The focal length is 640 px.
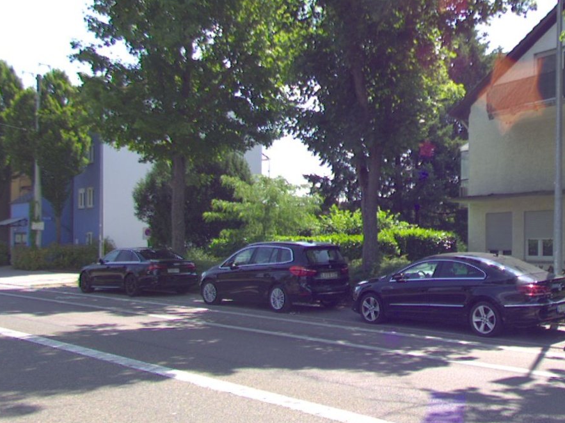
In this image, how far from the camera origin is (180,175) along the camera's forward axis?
25.1 meters

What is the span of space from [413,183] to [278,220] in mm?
11086

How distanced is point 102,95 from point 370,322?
12.9m

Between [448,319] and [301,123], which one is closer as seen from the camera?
[448,319]

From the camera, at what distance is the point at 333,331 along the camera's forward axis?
38.4 feet

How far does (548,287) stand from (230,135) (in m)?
15.9

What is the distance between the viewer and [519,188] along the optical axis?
71.1 ft

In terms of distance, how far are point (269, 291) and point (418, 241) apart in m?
8.54

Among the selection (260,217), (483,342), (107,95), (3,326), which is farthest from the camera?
(260,217)

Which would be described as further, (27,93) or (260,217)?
(27,93)

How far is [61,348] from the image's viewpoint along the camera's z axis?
9.29 m

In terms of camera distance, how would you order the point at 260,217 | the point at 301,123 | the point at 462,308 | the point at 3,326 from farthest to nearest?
the point at 260,217
the point at 301,123
the point at 3,326
the point at 462,308

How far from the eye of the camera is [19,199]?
169 ft

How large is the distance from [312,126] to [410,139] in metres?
2.82

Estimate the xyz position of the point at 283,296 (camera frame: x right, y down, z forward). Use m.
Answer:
(0.06, 1.87, 14.63)

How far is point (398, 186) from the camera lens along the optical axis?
37617mm

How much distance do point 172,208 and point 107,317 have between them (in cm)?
1116

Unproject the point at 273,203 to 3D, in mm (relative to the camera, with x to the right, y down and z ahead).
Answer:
(-291, -307, 27034)

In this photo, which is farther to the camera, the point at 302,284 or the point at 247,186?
the point at 247,186

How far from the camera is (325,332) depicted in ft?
37.3

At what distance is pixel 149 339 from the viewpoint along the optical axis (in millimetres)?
10308

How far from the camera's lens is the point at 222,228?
100ft

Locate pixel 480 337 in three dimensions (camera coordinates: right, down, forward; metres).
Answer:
(3.42, 2.12, 10.58)
